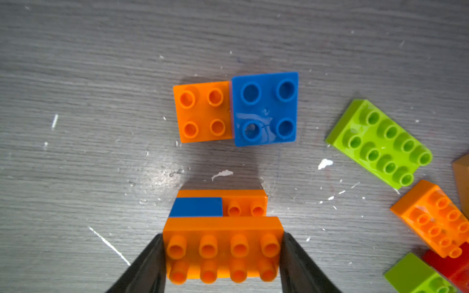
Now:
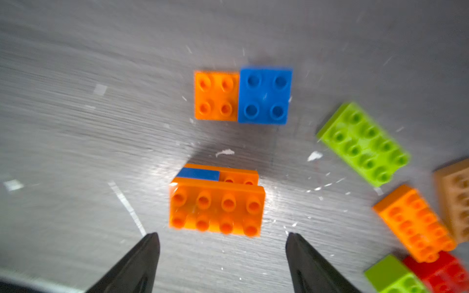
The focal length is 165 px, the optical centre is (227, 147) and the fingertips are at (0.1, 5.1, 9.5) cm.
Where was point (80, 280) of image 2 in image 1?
out of view
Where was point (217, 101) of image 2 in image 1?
[205, 118]
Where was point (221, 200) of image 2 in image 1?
[230, 245]
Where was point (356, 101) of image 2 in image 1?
[368, 97]
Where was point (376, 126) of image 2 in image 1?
[396, 124]
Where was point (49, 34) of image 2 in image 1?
out of view
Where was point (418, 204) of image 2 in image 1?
[442, 202]
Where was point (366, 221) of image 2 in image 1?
[385, 222]
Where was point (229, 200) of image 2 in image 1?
[241, 245]
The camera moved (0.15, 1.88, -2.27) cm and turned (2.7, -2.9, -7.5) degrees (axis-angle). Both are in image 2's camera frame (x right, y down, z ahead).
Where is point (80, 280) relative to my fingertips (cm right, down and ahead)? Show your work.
Match in image 1: out of view, so can't triangulate
Estimated depth ≈ 17.7 cm
Right of the camera ≈ -15.9 cm
Down from the camera ≈ 13.5 cm
From the fingertips = (right, down, depth) - fingertips = (-15.9, 13.5, 17.7) - (0.1, 5.1, 9.5) = (-16.0, 8.4, 8.2) cm
Between the fingers? no
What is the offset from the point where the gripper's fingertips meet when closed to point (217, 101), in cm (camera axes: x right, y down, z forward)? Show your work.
Match in image 1: (205, 118)
Lens distortion: small
Without the rotation = (205, 118) rotated by (-2.7, 2.9, 7.5) degrees = (217, 124)
Shift in y = 124 - 101 = 23 px
Pixels from centre = 124 - 147 = -23 px
Depth = (focal length × move down - pixels from centre × move ahead) / shift = (165 × 1.88 - (-23) × (-2.27)) / 23 = (310.2 - 52.21) / 23 = 257.99 / 23 = 11.2 cm
Right of the camera ≈ -0.7 cm
Down from the camera ≈ -2.9 cm
From the fingertips = (right, down, depth) - fingertips = (-0.7, -2.9, 11.2) - (0.1, 5.1, 9.5) = (-0.8, -8.0, 1.7) cm
Between the fingers? no
